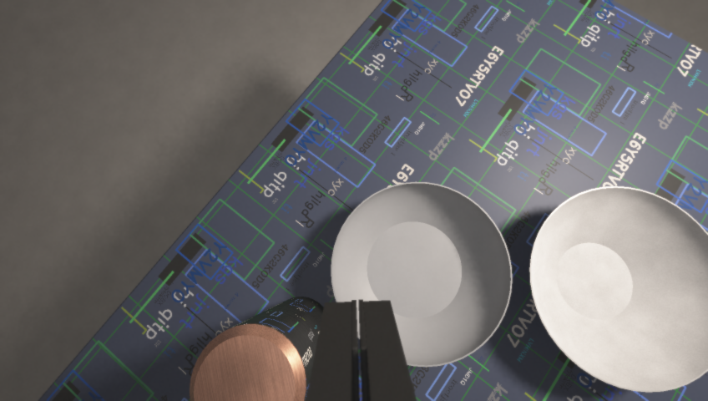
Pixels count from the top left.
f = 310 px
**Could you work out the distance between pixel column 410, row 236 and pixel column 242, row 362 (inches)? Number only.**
6.8

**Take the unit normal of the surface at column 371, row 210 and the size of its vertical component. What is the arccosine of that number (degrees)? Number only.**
48

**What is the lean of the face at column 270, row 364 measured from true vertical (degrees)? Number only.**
90

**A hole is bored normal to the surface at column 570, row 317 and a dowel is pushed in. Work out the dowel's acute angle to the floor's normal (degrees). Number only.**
35

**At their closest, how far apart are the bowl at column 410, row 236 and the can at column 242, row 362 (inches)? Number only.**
0.6

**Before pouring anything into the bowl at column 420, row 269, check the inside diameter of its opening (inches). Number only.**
5.4

